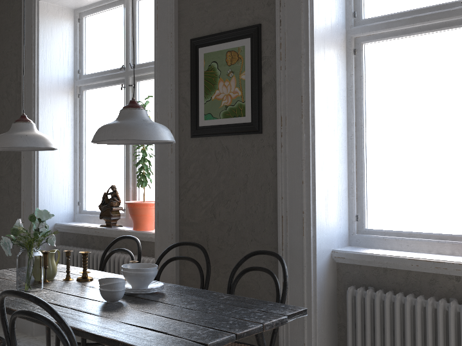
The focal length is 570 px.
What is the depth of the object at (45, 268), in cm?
310.1
